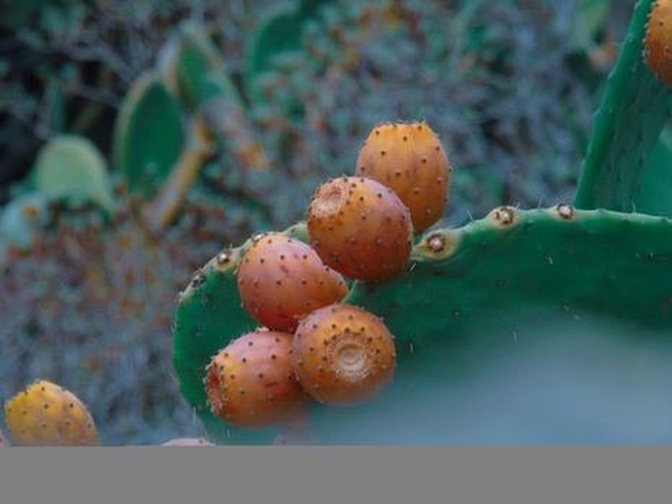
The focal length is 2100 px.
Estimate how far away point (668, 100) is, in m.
1.40
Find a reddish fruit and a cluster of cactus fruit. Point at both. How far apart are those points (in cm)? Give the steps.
Reddish fruit: pixel (285, 281), depth ≈ 116.4 cm
Cluster of cactus fruit: pixel (318, 287), depth ≈ 117.9 cm
Gap across the image ≈ 1.9 cm
Depth gap = 117.9 - 116.4 = 1.5 cm
Straight-line distance = sqrt(gap across the image^2 + depth gap^2) = sqrt(1.9^2 + 1.5^2) = 2.4 cm
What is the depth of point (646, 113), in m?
1.38
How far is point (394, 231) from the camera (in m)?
1.14
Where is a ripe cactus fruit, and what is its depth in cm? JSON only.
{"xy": [409, 167], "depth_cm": 117.9}
